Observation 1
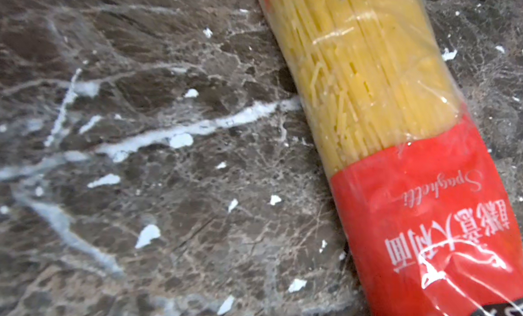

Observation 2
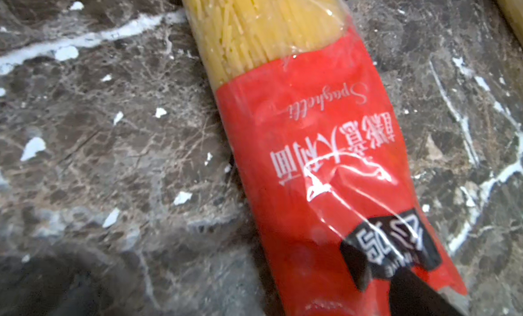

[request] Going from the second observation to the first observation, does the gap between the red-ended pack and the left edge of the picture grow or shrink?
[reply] grow
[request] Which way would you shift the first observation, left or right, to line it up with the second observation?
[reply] left
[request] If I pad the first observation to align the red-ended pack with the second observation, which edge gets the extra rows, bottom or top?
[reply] bottom
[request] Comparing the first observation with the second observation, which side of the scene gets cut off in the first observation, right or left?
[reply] right
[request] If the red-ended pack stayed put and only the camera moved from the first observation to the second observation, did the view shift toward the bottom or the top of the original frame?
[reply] the bottom
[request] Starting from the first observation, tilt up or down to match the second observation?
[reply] down
